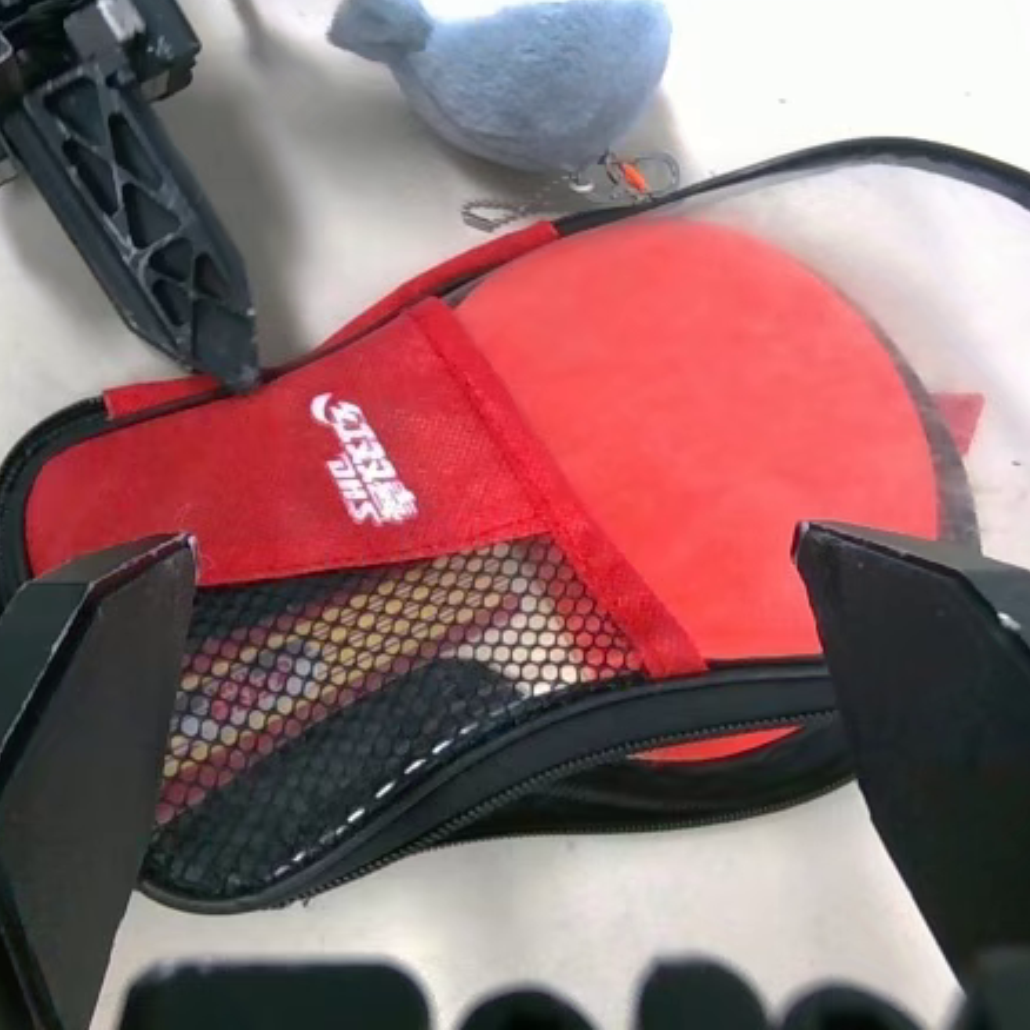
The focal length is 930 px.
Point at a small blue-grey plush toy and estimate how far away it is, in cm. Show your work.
Position in the image: (520, 67)
Endpoints: (487, 160), (502, 8)
Apparent span = sqrt((502 - 487)^2 + (160 - 8)^2) = 153 px
Actual span: about 4.1 cm
Depth = focal length * actual span / apparent span = 930 * 4.1 / 153 = 24.9 cm
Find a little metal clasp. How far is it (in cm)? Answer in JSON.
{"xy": [631, 177], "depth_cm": 28.7}
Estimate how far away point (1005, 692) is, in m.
0.068
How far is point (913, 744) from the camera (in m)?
0.080
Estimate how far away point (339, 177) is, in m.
0.276
